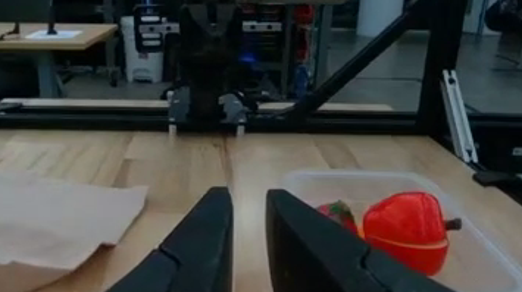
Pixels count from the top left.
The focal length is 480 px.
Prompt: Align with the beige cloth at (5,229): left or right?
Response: left

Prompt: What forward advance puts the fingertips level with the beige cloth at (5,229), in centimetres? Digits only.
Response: 29.1

